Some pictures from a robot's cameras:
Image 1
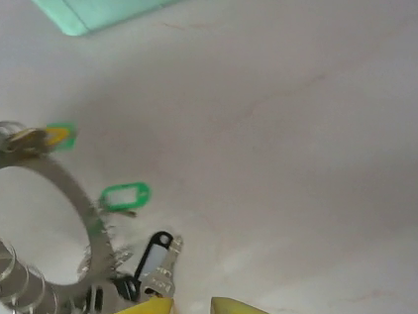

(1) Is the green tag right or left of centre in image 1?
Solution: left
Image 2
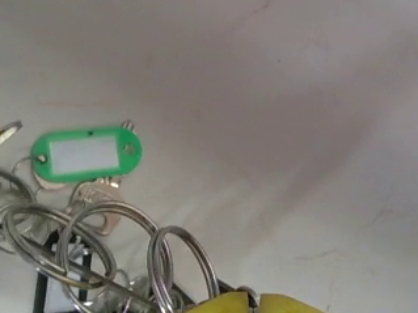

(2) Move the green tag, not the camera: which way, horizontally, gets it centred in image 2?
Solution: right
